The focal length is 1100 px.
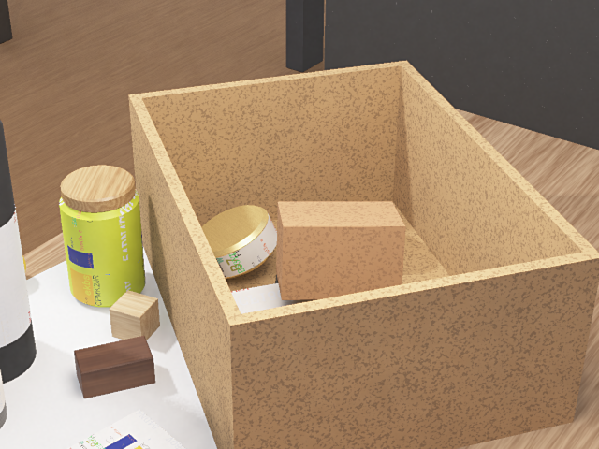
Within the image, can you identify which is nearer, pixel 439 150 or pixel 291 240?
pixel 291 240

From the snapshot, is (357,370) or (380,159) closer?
(357,370)

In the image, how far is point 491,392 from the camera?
89.9cm

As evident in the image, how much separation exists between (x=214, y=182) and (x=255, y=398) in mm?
396

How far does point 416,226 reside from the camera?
3.932 ft

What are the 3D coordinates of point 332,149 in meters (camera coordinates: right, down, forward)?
(0.036, -0.082, 1.198)

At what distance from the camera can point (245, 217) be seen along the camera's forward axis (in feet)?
3.677

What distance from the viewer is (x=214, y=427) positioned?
2.992ft

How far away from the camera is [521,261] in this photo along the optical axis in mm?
970

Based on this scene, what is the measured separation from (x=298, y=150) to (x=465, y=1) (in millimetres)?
360

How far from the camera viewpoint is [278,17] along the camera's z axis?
12.294 ft

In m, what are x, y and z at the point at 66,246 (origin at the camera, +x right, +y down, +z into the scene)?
(-0.223, 0.021, 1.061)

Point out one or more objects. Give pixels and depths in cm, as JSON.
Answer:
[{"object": "can", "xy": [241, 238], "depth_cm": 108.8}, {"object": "box", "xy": [338, 248], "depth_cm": 95.7}]

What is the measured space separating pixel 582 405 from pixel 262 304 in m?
0.296

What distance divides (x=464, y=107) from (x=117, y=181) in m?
0.584

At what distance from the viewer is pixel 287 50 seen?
3347 mm

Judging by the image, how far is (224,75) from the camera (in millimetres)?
3337

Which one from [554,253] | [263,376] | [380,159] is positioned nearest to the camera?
[263,376]
